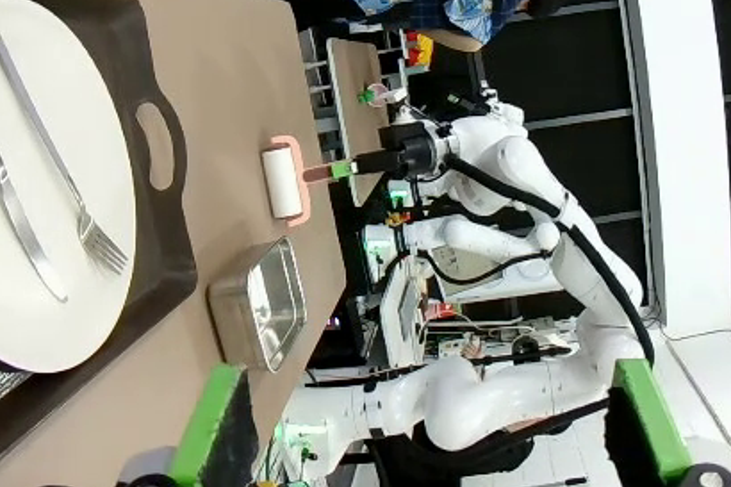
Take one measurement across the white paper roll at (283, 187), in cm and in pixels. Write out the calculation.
True size ≈ 10.2 cm
Edges: (276, 148), (289, 217)
Size in the image = √((289 - 276)² + (217 - 148)²) = 70 px
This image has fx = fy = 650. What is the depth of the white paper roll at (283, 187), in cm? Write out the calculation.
Depth = focal length × true size / size in the image = 650 × 10.2 / 70 = 94.7 cm
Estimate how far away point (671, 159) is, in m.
4.653
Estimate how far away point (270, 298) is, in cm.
83.7
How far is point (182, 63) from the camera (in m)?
0.694
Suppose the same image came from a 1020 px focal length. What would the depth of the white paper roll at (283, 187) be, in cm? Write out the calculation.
Depth = focal length × true size / size in the image = 1020 × 10.2 / 70 = 148.6 cm
